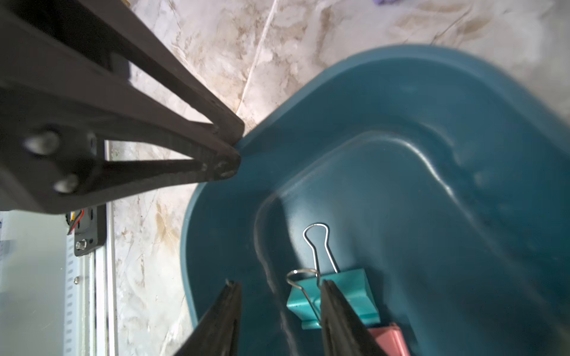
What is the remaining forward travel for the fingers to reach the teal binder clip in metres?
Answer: 0.016 metres
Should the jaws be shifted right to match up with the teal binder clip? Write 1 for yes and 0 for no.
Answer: 1
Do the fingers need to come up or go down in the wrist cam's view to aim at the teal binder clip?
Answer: down
